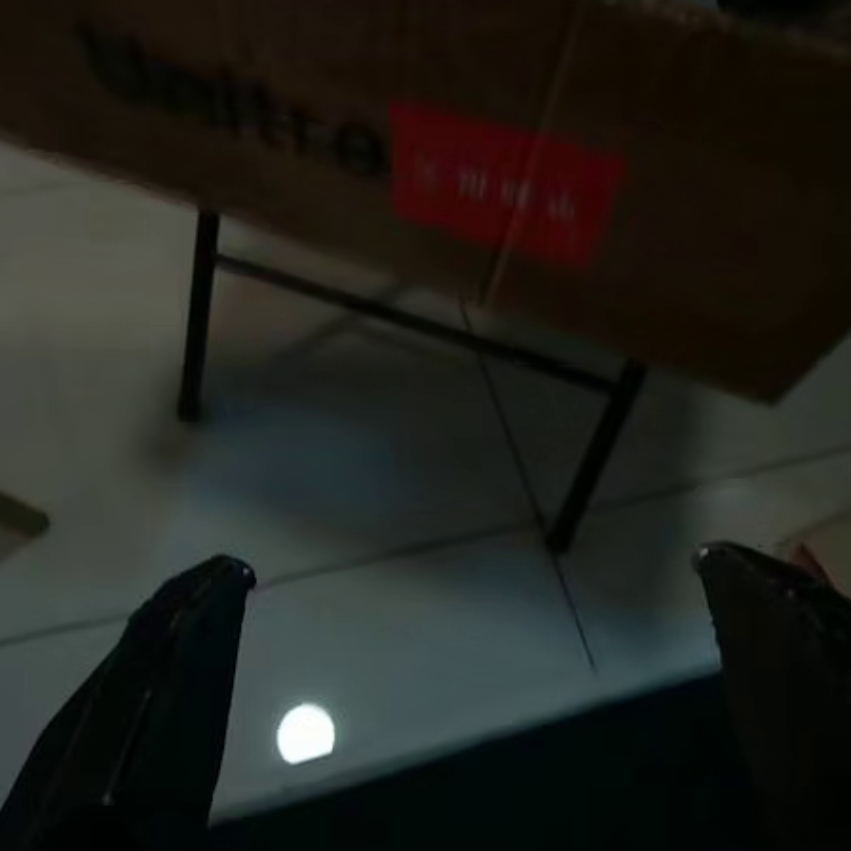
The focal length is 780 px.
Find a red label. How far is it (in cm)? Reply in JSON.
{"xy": [504, 185], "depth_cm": 34.9}
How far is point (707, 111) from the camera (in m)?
0.285
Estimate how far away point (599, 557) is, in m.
0.809
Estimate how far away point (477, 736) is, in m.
0.713
